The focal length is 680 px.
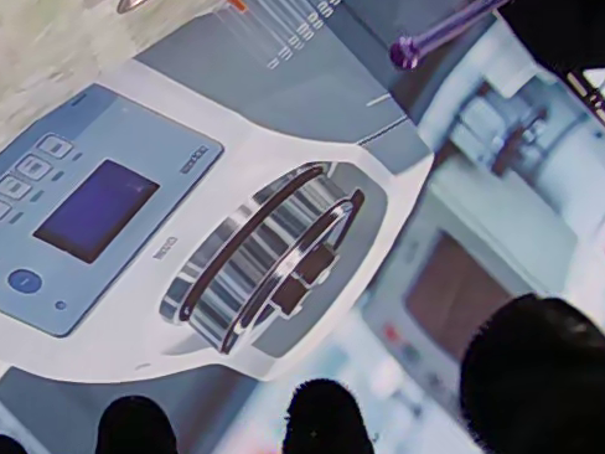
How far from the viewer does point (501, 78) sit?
1286mm

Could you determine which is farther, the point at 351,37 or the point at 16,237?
the point at 351,37

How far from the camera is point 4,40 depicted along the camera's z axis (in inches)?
16.01

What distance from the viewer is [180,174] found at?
76.4cm

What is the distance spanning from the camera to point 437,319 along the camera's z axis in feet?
2.996

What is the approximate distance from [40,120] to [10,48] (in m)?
0.265

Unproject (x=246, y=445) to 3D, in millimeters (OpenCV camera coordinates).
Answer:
(-56, 215, 657)

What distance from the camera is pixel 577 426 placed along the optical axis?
3.02 inches

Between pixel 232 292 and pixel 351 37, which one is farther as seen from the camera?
pixel 351 37

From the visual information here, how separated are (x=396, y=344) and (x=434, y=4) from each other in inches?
25.46

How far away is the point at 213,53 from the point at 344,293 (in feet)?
1.146

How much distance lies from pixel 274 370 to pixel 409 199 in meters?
0.378

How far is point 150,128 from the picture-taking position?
769 mm

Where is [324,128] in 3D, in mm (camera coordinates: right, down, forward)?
(22, -131, 961)

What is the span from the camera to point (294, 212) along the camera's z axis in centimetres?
84.9

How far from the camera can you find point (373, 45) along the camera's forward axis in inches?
45.13

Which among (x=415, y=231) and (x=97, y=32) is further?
(x=415, y=231)

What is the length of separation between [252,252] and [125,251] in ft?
0.520

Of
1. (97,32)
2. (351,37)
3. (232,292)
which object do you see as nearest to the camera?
(97,32)

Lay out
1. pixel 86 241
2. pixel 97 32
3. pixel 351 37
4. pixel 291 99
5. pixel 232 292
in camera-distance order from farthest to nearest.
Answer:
pixel 351 37
pixel 291 99
pixel 232 292
pixel 86 241
pixel 97 32

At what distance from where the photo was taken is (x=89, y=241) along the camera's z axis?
2.143 ft

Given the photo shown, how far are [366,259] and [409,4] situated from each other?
1.741ft

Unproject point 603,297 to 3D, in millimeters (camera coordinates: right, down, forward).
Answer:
(454, 114, 1186)
